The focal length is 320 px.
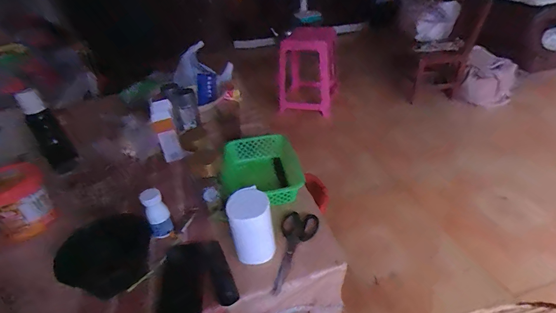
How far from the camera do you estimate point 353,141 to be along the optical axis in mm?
2046

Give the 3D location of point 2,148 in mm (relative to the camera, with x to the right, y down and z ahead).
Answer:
(-793, -22, 915)

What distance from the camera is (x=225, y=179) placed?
918 millimetres

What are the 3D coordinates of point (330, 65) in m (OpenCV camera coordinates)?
(0.310, -0.539, 1.876)

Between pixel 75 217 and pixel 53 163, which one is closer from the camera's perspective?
pixel 75 217

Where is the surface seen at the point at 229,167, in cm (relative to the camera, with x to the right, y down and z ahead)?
(-13.6, 3.0, 89.6)

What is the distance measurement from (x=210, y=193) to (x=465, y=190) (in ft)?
3.661

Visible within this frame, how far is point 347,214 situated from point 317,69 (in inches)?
38.63

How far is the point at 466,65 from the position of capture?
1.827 meters

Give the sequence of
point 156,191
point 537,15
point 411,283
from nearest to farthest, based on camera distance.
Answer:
1. point 156,191
2. point 411,283
3. point 537,15

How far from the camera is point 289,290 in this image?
0.596 m

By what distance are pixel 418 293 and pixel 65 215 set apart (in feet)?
3.470

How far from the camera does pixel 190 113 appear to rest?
0.928 m

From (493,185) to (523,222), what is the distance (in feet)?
0.601

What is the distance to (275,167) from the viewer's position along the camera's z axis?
2.975 ft

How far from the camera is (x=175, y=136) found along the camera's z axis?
0.879 metres

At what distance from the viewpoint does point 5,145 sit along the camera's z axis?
91.4 cm

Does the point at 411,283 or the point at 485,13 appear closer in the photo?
the point at 411,283

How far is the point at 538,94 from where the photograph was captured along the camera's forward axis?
1.928 meters

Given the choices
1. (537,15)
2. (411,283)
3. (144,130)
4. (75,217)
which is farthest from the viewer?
(537,15)

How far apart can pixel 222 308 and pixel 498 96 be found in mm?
1996

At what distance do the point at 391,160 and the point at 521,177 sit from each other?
0.541 meters

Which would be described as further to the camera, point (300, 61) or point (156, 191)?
point (300, 61)
